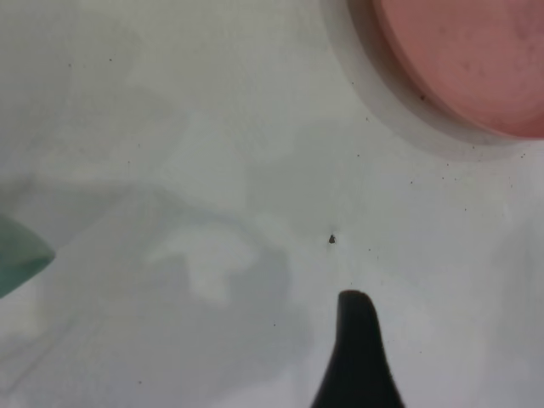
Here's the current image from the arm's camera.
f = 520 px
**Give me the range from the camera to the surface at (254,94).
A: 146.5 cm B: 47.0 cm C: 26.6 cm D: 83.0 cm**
C

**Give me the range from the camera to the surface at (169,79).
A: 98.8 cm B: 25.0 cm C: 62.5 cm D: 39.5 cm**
B

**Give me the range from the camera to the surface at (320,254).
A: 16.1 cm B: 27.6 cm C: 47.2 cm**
B

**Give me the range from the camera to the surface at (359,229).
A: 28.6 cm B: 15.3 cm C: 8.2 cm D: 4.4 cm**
A

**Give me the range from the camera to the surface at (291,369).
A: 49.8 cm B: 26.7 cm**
B

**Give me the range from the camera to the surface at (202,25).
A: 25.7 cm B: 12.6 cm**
A

